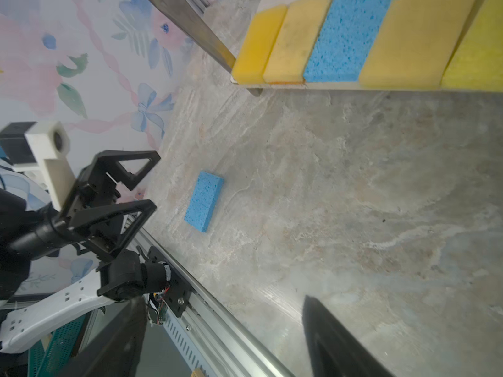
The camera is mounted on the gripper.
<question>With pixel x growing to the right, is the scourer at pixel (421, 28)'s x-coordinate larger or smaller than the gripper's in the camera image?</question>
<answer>Larger</answer>
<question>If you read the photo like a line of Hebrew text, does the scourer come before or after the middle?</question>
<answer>Before</answer>
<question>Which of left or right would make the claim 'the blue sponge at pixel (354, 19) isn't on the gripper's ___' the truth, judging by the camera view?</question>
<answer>Left</answer>
